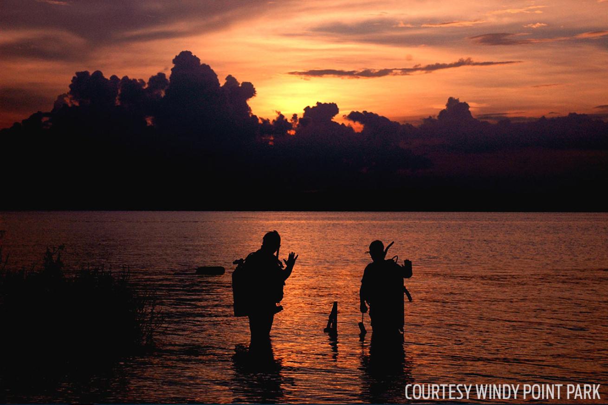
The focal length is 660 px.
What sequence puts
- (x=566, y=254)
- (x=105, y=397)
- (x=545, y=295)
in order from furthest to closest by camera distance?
(x=566, y=254) → (x=545, y=295) → (x=105, y=397)

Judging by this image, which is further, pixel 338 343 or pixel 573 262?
pixel 573 262

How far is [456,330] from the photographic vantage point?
21.6m

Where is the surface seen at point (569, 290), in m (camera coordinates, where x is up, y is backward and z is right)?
(-4.81, -36.25, 14.58)

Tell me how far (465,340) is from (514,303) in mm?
11348

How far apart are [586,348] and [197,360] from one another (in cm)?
1070

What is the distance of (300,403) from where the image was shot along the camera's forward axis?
465 inches

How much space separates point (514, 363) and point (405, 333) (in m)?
5.13

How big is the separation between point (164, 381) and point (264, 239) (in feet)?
11.9

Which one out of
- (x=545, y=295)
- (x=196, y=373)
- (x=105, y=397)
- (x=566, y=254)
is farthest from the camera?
(x=566, y=254)

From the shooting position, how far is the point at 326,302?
96.1 feet

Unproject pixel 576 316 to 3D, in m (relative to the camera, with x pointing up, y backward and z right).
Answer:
(-4.41, -25.52, 10.53)

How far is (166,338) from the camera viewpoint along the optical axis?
1873 centimetres

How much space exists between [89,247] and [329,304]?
181ft

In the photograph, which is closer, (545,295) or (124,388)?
(124,388)

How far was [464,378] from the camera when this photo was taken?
46.8ft

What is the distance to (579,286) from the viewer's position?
3884cm

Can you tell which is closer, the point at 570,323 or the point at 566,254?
the point at 570,323

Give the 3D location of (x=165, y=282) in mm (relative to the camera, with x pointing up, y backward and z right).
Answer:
(-4634, -38125, -7995)

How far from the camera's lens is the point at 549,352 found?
57.6 ft

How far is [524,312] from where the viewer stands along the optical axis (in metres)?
26.7

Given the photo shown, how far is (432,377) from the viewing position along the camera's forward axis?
1420 cm

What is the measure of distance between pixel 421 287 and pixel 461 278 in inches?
304
